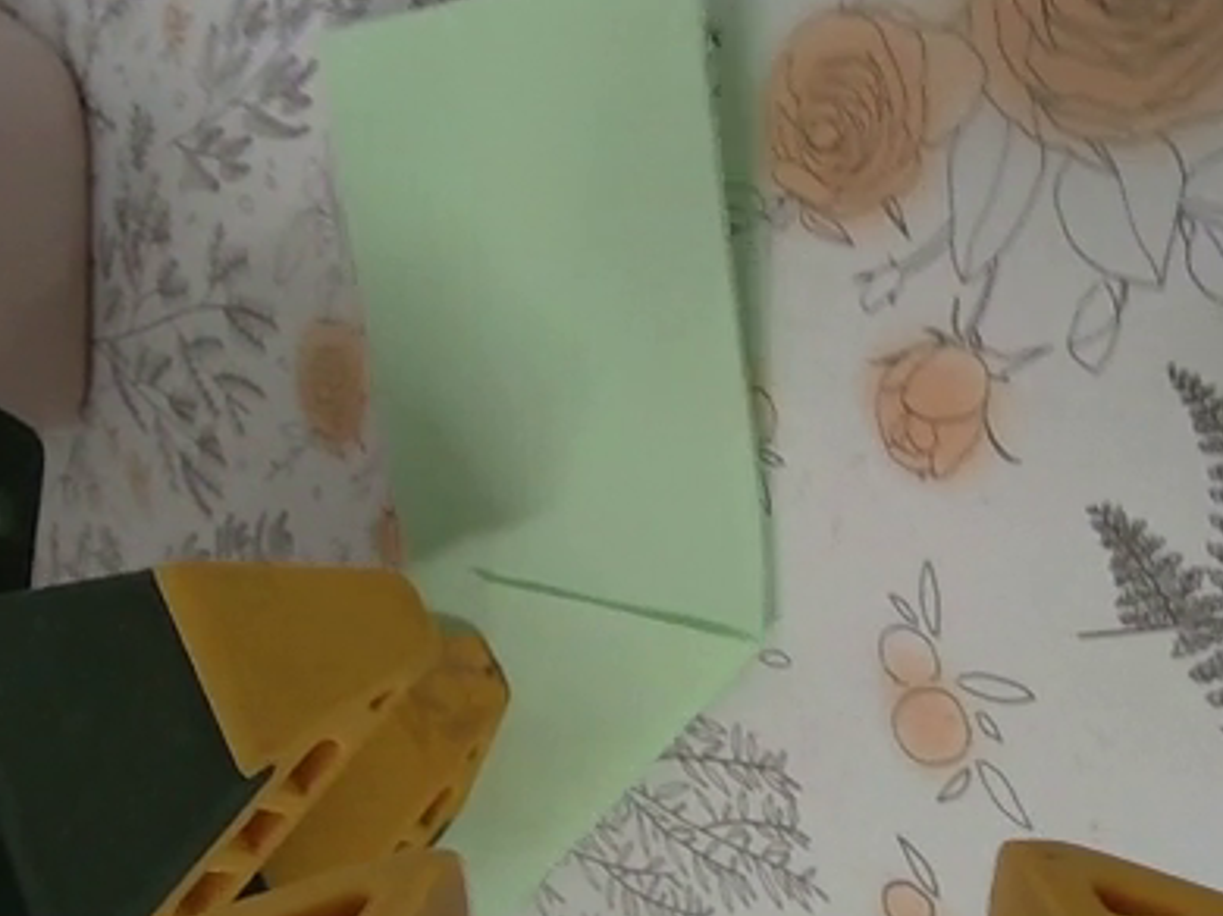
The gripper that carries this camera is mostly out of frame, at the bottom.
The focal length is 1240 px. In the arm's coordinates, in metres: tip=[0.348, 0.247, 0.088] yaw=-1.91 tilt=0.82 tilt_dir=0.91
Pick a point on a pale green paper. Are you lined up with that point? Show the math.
Pale green paper: at (522, 133)
Going straight down, the gripper lands at: (1176, 652)
Error right in the picture: about -0.116 m
Error up in the picture: about 0.061 m
Picture right, in the arm's axes = (cos(yaw), sin(yaw)) = (cos(-1.91), sin(-1.91)) = (-0.333, -0.943)
Picture up, in the arm's axes = (-sin(yaw), cos(yaw)) = (0.943, -0.333)
Move = error right * picture right + error up * picture up = -0.116 * (-0.333, -0.943) + 0.061 * (0.943, -0.333) = (0.096, 0.089) m
New position = tip + move = (0.348, 0.247) + (0.096, 0.089) = (0.444, 0.336) m
Distance to move = sqrt(0.096^2 + 0.089^2) = 0.131 m
Lined up (within 0.02 m)? 0.131 >= 0.02, so no
